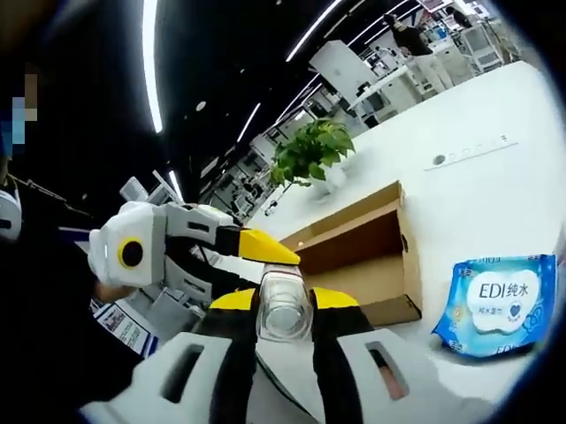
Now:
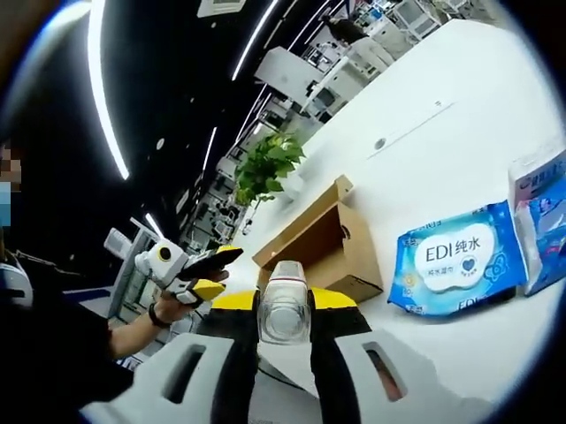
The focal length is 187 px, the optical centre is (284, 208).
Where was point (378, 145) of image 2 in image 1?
[437, 161]
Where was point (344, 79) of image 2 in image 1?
[399, 89]
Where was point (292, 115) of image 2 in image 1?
[337, 110]
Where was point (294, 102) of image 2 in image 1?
[342, 99]
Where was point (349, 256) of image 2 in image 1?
[406, 272]
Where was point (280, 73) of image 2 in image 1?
[335, 66]
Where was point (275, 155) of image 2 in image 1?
[324, 140]
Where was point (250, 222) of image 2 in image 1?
[275, 204]
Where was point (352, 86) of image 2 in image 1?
[405, 97]
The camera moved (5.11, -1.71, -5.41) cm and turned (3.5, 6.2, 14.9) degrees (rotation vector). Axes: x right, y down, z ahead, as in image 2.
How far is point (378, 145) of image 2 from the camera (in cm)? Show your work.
In image 1: (437, 161)
Lens distortion: too large to triangulate
Depth ~ 45.1 cm
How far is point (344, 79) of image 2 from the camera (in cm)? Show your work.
In image 1: (399, 89)
Lens distortion: too large to triangulate
Depth ~ 232.8 cm
